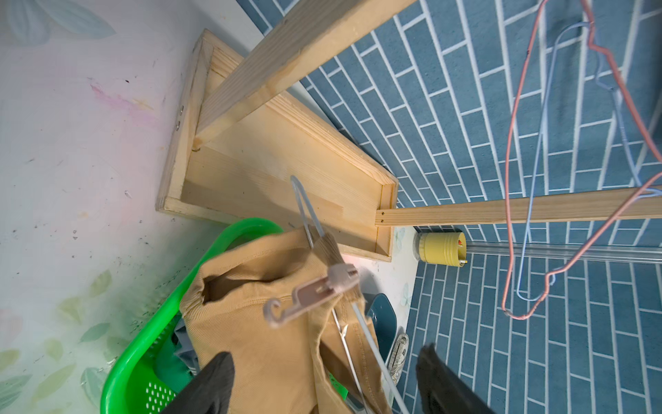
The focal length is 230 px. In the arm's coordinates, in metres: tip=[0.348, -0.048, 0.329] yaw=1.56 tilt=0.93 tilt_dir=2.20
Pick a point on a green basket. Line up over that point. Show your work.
Green basket: at (134, 393)
Going straight down, the gripper lands at: (150, 268)
Offset right in the image ~ -0.021 m
Offset up in the image ~ -0.125 m
Image right, in the arm's axes = (cos(yaw), sin(yaw)) = (cos(1.56), sin(1.56)) = (0.011, 1.000)
Image up, in the arm's axes = (-sin(yaw), cos(yaw)) = (-1.000, 0.011)
Move = offset right * image right + offset up * image up = -0.021 * (0.011, 1.000) + (-0.125) * (-1.000, 0.011) = (0.125, -0.022) m
Target = tip + move = (0.348, -0.048) + (0.125, -0.022) = (0.473, -0.070) m
Length of the move = sqrt(0.125**2 + (-0.022)**2) = 0.127 m
Lined up before moving (within 0.02 m)? 0.127 >= 0.02, so no
